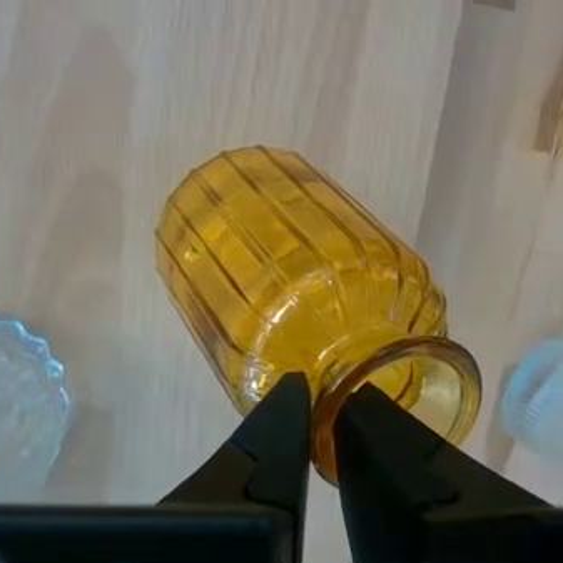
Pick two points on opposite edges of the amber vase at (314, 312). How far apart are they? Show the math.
Real size ≈ 5.4 cm
Endpoints: (215, 372), (415, 253)
Size in pixels = √((415 - 215)² + (372 - 253)²) = 233 px
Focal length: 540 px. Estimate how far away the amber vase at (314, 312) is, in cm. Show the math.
Distance from the camera = focal length · real size / size in pixels = 540 · 5.4 / 233 = 12.5 cm
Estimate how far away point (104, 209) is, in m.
0.203
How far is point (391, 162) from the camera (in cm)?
22.8
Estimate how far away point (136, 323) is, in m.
0.219
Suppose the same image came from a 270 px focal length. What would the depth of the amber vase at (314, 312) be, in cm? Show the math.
Distance from the camera = focal length · real size / size in pixels = 270 · 5.4 / 233 = 6.3 cm
